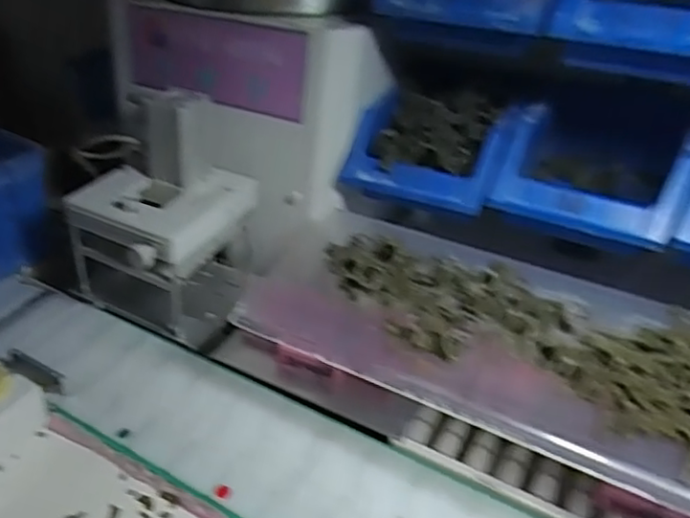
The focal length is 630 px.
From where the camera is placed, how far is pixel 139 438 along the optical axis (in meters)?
0.459

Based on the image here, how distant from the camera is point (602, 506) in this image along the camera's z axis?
1.571ft

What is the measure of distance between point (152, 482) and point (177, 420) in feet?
0.187

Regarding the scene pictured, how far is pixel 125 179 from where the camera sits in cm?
57.6

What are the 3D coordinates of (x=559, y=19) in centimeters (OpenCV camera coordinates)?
(13.3, -15.5, 47.8)

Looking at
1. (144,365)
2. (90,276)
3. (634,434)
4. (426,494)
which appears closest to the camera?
(634,434)

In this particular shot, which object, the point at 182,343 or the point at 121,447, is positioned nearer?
the point at 121,447

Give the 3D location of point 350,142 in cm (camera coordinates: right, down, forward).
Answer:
(-0.1, -10.4, 59.8)

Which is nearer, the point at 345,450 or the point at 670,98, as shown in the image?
the point at 345,450

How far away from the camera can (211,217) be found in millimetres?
548

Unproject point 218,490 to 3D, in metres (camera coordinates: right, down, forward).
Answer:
(-0.090, 0.165, 0.431)

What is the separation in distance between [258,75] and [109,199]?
172 millimetres

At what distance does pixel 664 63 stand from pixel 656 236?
0.116 m

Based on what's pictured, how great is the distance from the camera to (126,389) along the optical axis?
49.7cm

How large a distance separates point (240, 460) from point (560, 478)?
0.761 feet

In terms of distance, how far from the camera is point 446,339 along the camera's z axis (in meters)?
0.430

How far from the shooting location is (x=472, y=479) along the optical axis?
0.475 meters

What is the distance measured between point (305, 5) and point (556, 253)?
1.248ft

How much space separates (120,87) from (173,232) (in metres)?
0.230

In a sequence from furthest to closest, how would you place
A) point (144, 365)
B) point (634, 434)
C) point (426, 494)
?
1. point (144, 365)
2. point (426, 494)
3. point (634, 434)

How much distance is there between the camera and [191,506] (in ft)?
1.379

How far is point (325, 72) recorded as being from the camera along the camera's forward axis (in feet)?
1.836
